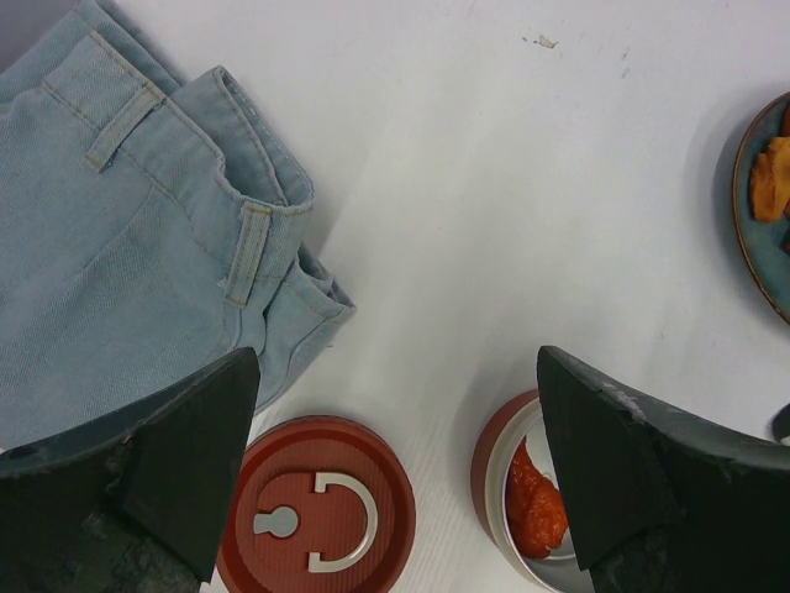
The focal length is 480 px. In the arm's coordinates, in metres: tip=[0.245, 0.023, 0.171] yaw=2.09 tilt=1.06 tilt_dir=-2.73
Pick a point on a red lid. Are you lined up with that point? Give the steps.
Red lid: at (322, 518)
Where the gripper would land if it went straight down: (353, 368)
Gap right in the image: about -0.018 m
Gap up in the image: about -0.083 m
Image right, in the arm's axes = (cos(yaw), sin(yaw)) = (cos(2.09), sin(2.09)) = (-0.496, 0.868)
Image up, in the arm's axes = (-sin(yaw), cos(yaw)) = (-0.868, -0.496)
Move = gap right * image right + gap up * image up = -0.018 * (-0.496, 0.868) + (-0.083) * (-0.868, -0.496) = (0.081, 0.026) m
Goal = tip + move = (0.245, 0.023) + (0.081, 0.026) = (0.326, 0.049) m
Length of the move = sqrt(0.081^2 + 0.026^2) = 0.085 m
Lined up (within 0.02 m)? 0.085 >= 0.02, so no
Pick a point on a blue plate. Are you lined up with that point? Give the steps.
Blue plate: at (760, 240)
Where the gripper would land if it went straight down: (353, 368)
Gap right in the image: about 0.298 m
Gap up in the image: about 0.091 m
Image right, in the arm's axes = (cos(yaw), sin(yaw)) = (cos(2.09), sin(2.09)) = (-0.496, 0.868)
Image up, in the arm's axes = (-sin(yaw), cos(yaw)) = (-0.868, -0.496)
Move = gap right * image right + gap up * image up = 0.298 * (-0.496, 0.868) + 0.091 * (-0.868, -0.496) = (-0.227, 0.214) m
Goal = tip + move = (0.245, 0.023) + (-0.227, 0.214) = (0.018, 0.237) m
Length of the move = sqrt((-0.227)^2 + 0.214^2) = 0.312 m
Lined up (within 0.02 m)? 0.312 >= 0.02, so no
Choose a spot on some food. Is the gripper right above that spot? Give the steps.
Food: at (533, 500)
Where the gripper would land if it went straight down: (353, 368)
Gap right in the image: about 0.103 m
Gap up in the image: about -0.077 m
Image right, in the arm's axes = (cos(yaw), sin(yaw)) = (cos(2.09), sin(2.09)) = (-0.496, 0.868)
Image up, in the arm's axes = (-sin(yaw), cos(yaw)) = (-0.868, -0.496)
Move = gap right * image right + gap up * image up = 0.103 * (-0.496, 0.868) + (-0.077) * (-0.868, -0.496) = (0.016, 0.128) m
Goal = tip + move = (0.245, 0.023) + (0.016, 0.128) = (0.261, 0.151) m
Length of the move = sqrt(0.016^2 + 0.128^2) = 0.129 m
Lined up (within 0.02 m)? 0.129 >= 0.02, so no
